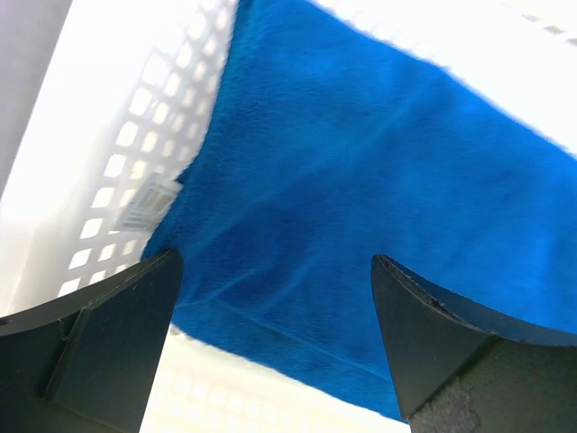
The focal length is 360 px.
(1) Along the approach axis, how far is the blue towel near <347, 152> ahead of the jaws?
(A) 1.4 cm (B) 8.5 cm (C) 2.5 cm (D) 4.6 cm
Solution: D
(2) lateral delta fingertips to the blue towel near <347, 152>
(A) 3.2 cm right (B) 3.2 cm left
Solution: A
